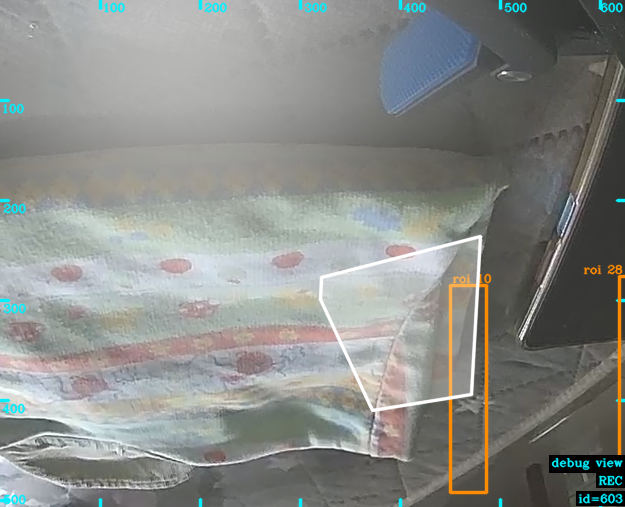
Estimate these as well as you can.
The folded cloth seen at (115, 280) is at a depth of 19.0 cm.
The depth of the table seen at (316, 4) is 15.5 cm.
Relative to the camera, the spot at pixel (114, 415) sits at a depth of 24.5 cm.
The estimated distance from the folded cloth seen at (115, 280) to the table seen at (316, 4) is 10.4 cm.
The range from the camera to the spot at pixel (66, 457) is 30.4 cm.
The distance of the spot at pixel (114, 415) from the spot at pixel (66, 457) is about 8.8 cm.
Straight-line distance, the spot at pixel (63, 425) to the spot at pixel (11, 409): 2.8 cm.
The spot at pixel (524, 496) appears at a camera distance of 231.6 cm.
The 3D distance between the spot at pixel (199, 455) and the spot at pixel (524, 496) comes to 241.9 cm.
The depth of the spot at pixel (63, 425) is 26.9 cm.
